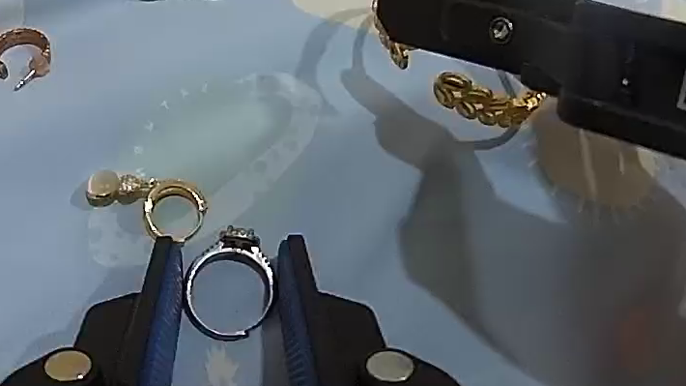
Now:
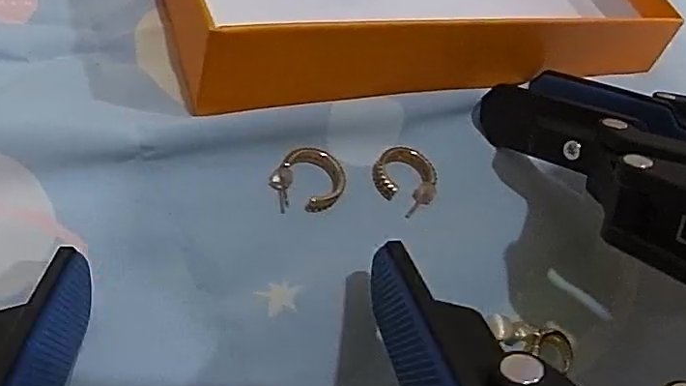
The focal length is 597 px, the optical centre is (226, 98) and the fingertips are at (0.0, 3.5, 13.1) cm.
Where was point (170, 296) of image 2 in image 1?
out of view
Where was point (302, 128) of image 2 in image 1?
out of view
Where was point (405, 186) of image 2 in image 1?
[18, 62]
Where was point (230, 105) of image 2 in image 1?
out of view
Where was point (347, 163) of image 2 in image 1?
out of view
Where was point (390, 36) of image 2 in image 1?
out of view
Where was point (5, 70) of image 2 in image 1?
out of view
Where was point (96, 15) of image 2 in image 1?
out of view
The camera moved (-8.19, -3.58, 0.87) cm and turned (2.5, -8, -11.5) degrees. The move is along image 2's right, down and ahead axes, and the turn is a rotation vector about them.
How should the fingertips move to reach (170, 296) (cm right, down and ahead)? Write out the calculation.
Same point in image 1: out of view, so can't triangulate
Depth ~ 12.7 cm
Right of the camera ~ -1.2 cm
Down from the camera ~ 4.4 cm
Offset = (right, down, depth) - fingertips = (-1.2, 4.4, 12.7) - (0.0, 3.5, 13.1) = (-1.2, 0.9, -0.4) cm
If I closed now, would that point be between the fingertips? yes
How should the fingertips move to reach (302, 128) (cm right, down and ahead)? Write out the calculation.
Same point in image 1: out of view, so can't triangulate
Depth ~ 16.2 cm
Right of the camera = (x - centre x) * depth / focal length = (302 - 226) * 16.2 / 597 = 2.1 cm
Down from the camera = (y - centre y) * depth / focal length = (128 - 98) * 16.2 / 597 = 0.8 cm
Offset = (right, down, depth) - fingertips = (2.1, 0.8, 16.2) - (0.0, 3.5, 13.1) = (2.1, -2.7, 3.1) cm
If I closed now, would that point be between the fingertips? no
